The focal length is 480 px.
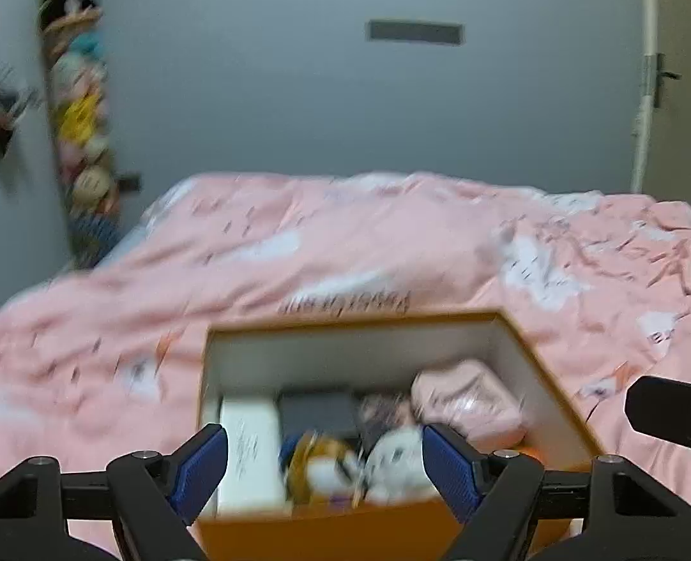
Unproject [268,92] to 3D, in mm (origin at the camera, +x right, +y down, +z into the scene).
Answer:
(-331, -834, 1974)

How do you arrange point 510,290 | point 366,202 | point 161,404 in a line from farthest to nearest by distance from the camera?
point 366,202 > point 510,290 > point 161,404

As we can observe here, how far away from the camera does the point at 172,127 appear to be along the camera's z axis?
6.552 feet

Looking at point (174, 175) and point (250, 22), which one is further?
point (174, 175)

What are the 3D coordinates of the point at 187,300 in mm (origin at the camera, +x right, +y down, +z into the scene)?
(-210, 24, 611)

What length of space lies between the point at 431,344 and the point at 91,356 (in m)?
0.405

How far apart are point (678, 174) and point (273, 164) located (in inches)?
78.02

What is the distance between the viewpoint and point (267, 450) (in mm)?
411

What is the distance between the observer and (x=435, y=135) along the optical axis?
6.832 feet

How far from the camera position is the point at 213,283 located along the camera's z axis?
645 mm

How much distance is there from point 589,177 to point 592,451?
217.6cm

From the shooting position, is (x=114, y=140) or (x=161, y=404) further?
(x=114, y=140)

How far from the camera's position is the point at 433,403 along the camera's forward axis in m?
0.437

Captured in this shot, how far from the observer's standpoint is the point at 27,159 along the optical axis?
1.632 meters

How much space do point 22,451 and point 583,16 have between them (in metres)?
2.516

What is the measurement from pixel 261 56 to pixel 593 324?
1794mm

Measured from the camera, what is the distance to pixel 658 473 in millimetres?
305

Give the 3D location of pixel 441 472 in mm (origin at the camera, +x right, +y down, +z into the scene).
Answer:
(26, 51, 117)

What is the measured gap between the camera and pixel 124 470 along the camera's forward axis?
0.085 m

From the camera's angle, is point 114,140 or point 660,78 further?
point 114,140

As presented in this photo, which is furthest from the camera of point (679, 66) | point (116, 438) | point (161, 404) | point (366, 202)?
point (679, 66)

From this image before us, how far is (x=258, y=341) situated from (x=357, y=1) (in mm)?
1894

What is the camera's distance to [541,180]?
7.098ft
